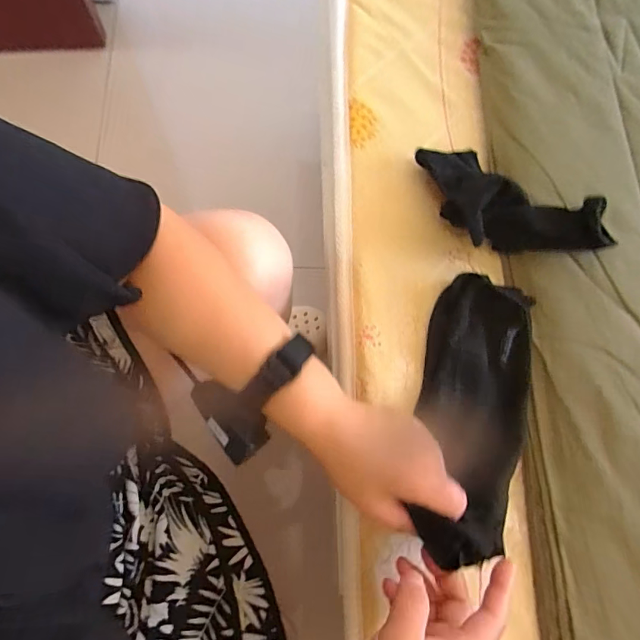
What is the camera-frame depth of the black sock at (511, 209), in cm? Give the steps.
Edge pixels: (429, 176), (615, 241)
Actual size parallel to the image plane ≈ 20.0 cm
Size in pixels = √((615 − 429)² + (241 − 176)²) = 197 px
Focal length ≈ 440 px
Distance = focal length × actual size / size in pixels = 440 × 20.0 / 197 = 44.7 cm
